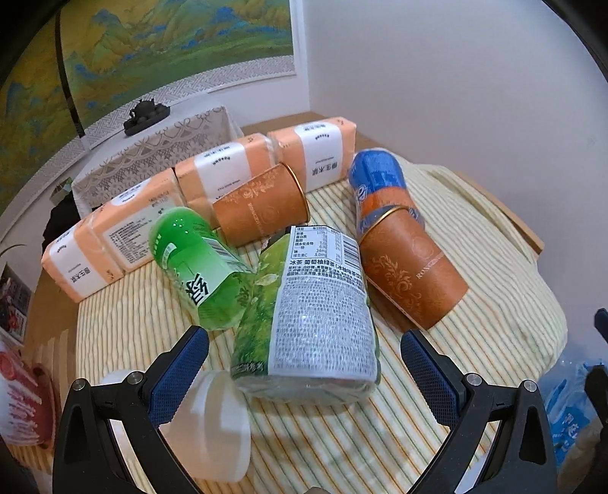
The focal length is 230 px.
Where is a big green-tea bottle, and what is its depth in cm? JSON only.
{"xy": [315, 312], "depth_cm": 10.8}
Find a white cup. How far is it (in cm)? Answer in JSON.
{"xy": [217, 426], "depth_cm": 13.3}
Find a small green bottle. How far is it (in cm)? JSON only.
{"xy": [198, 262], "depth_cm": 16.3}
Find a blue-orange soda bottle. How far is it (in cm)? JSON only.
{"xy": [380, 182], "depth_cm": 21.1}
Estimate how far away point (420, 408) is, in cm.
13.6
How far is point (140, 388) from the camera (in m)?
0.06
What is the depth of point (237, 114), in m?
1.32
